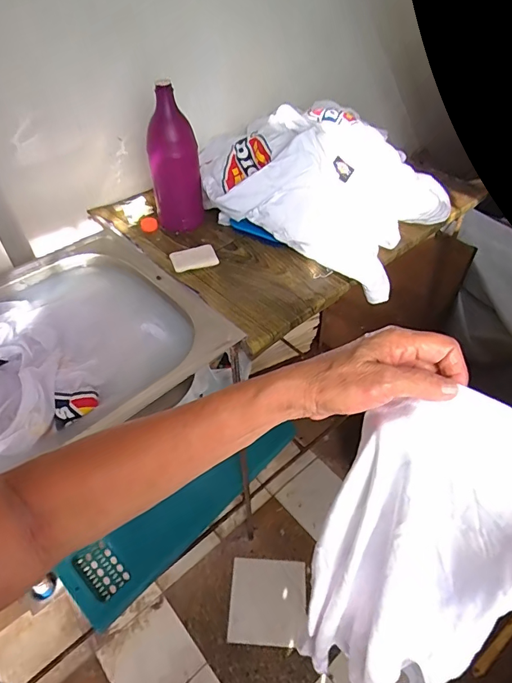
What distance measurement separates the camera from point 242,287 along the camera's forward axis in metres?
0.740

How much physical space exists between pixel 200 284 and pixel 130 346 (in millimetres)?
162

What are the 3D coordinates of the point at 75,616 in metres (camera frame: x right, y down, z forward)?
(-0.484, 0.738, 1.153)

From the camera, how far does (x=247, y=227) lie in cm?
77.5

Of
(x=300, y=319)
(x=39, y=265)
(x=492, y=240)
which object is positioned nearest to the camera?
(x=300, y=319)

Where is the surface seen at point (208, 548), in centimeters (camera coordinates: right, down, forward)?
(-13.5, 59.1, 122.4)

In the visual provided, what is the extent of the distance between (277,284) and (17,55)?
0.480 metres

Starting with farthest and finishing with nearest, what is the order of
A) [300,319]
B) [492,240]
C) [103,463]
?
[492,240] → [300,319] → [103,463]

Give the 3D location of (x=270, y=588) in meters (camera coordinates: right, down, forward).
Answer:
(0.038, 0.662, 1.153)

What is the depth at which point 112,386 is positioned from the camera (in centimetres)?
60.6

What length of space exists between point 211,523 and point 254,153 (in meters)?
0.807

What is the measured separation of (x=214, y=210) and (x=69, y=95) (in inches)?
12.08

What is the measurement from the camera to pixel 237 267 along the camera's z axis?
766 millimetres

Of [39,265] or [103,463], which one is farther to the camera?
[39,265]

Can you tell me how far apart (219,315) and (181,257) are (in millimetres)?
157

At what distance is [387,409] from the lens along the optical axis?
329 millimetres

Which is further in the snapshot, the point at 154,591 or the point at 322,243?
the point at 154,591

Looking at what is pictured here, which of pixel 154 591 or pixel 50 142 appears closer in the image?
pixel 50 142

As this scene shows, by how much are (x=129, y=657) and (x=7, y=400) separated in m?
0.843

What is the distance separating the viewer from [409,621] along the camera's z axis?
0.529 meters

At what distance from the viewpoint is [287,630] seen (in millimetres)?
1085

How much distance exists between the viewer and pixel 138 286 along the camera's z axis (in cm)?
74.6

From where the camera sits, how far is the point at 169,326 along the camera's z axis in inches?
26.39
